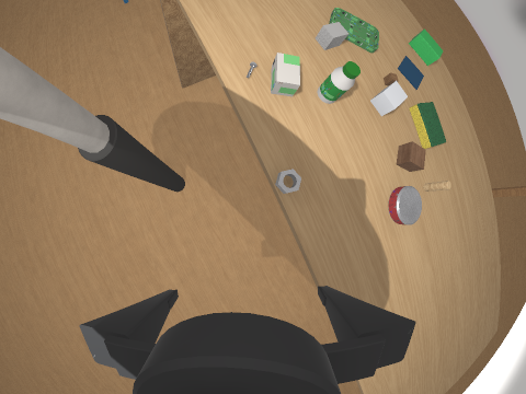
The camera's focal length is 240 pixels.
1. Robot, how far are your fingertips from the box at (285, 74)? (in centimetres) Format: JSON
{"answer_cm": 37.1}
2. distance from fingertips to the bottle? (in centimetres) Format: JSON
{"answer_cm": 37.9}
3. Which is closer to your fingertips, the surface at (309, 158) or the can at (404, 205)? Format: JSON
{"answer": "surface at (309, 158)"}
4. in the cam frame, jaws up or down toward the nut
Format: JSON
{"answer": "up"}
5. How far is the surface at (259, 149) from the fingertips, broken down into sideways, up-down and forward-back? (in centimetres) Format: JSON Positive means right and down and forward.
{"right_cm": 1.1, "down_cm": -12.0, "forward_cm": 28.8}
